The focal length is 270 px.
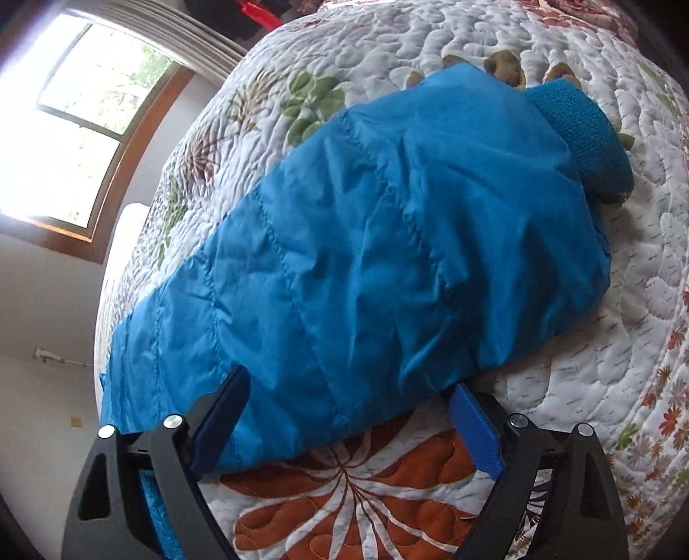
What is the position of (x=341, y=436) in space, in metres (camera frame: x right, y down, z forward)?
(-0.002, 0.067, 0.111)

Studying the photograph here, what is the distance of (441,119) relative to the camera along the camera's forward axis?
7.8 cm

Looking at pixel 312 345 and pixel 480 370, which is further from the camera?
pixel 312 345

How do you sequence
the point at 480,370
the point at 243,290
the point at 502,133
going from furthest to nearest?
1. the point at 243,290
2. the point at 480,370
3. the point at 502,133

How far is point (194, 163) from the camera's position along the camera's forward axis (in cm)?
24.1

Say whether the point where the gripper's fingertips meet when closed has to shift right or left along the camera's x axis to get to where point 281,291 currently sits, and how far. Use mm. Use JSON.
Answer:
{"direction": "left", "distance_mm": 31}

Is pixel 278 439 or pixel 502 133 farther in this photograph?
pixel 278 439

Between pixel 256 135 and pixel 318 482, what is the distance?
9.00 inches

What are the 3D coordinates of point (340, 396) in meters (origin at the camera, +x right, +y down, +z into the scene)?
(-0.002, 0.044, 0.108)

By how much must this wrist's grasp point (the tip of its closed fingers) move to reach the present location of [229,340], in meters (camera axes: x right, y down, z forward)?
(-0.066, -0.010, 0.008)

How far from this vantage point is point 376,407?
0.342ft

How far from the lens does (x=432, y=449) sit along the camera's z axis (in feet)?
0.328

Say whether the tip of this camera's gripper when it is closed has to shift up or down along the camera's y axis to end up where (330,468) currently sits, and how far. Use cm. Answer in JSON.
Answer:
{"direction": "down", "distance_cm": 5.9}

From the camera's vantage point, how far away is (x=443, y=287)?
3.52 inches

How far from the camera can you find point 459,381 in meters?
0.094

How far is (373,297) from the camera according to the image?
10.1 centimetres

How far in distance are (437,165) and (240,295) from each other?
0.381ft

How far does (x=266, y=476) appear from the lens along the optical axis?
12.4 centimetres

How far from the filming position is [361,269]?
0.104 metres

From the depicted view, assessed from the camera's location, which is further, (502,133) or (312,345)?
(312,345)

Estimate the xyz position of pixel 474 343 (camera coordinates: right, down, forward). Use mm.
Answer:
(48, 19, 89)

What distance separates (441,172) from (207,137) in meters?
0.262

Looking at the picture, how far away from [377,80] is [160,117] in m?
1.889

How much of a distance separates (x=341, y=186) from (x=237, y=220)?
7.8 centimetres

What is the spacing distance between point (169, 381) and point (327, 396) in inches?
4.74

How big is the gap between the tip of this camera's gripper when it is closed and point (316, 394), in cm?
2.4

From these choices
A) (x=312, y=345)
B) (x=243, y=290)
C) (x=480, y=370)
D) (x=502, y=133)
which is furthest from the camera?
(x=243, y=290)
